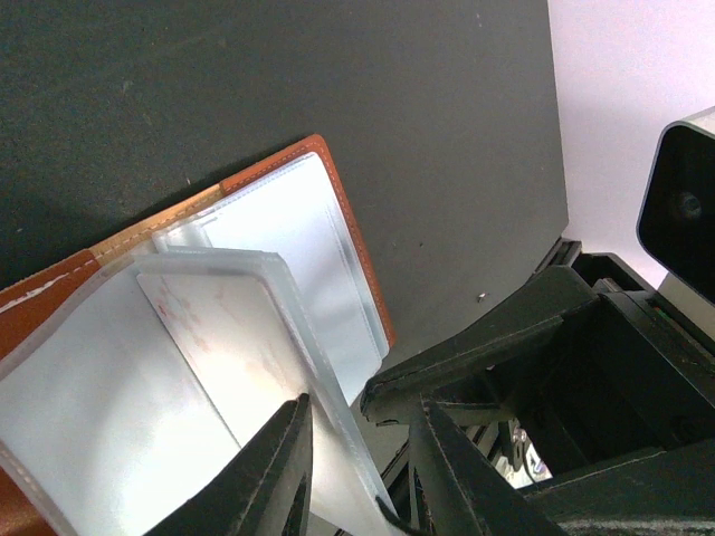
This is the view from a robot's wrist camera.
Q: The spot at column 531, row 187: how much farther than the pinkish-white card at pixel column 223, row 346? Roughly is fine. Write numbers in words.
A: Three hundred thirty-three millimetres
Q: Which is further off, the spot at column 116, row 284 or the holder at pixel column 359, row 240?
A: The holder at pixel column 359, row 240
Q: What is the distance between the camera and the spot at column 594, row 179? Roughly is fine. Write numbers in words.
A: Six hundred one millimetres
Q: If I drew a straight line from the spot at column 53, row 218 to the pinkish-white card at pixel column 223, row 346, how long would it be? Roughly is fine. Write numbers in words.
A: Fifty-one millimetres
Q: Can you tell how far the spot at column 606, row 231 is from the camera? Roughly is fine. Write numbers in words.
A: Six hundred twenty millimetres
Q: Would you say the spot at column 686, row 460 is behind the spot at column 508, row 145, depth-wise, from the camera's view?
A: No
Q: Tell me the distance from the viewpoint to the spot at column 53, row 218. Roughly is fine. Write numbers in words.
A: One hundred three millimetres
